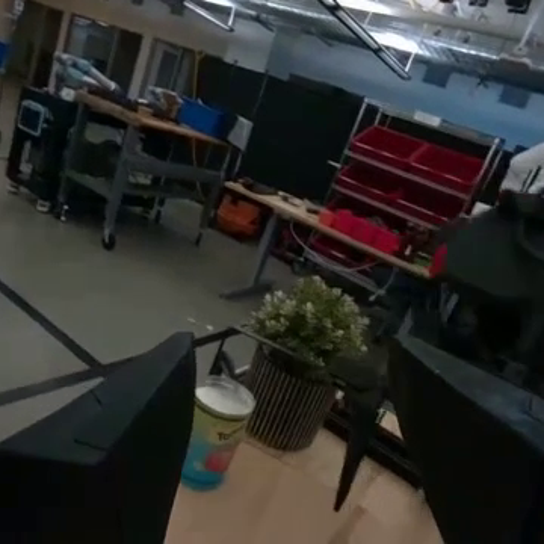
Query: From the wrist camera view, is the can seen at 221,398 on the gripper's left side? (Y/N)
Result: Y
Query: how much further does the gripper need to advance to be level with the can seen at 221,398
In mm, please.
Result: 329
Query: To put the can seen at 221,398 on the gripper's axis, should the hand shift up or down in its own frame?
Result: down
